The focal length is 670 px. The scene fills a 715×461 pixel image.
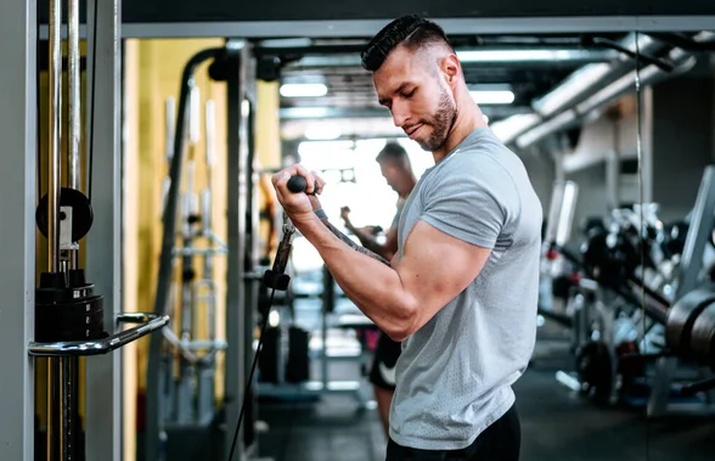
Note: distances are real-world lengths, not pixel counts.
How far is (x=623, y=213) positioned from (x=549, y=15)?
4.35 metres

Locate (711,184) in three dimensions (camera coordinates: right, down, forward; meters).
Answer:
(2.45, -0.32, 4.64)

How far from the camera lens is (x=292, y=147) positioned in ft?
25.8

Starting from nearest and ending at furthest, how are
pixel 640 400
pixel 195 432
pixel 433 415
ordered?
1. pixel 433 415
2. pixel 195 432
3. pixel 640 400

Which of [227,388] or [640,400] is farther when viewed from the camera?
[640,400]

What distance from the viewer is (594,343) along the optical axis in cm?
520

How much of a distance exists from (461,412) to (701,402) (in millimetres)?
4703

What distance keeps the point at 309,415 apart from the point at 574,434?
6.10 feet

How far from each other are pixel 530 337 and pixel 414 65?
1.77 ft

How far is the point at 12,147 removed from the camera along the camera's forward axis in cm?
113

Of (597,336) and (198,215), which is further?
(597,336)

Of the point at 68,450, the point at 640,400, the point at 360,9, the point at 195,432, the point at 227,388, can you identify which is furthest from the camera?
the point at 640,400

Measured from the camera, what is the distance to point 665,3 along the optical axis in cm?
249

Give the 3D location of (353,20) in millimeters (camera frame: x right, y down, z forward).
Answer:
(-16, -783, 2498)

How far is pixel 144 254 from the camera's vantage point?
4.20m

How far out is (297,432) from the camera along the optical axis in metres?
4.47

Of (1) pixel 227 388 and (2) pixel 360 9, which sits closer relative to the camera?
(2) pixel 360 9

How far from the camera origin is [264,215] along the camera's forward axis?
15.8 ft

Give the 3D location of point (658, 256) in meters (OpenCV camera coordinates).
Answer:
(2.79, 0.24, 6.22)

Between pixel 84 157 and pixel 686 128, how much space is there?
492cm

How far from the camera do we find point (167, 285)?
3.31 meters

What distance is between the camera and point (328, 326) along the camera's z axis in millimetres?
5370

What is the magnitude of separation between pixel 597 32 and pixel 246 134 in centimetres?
190
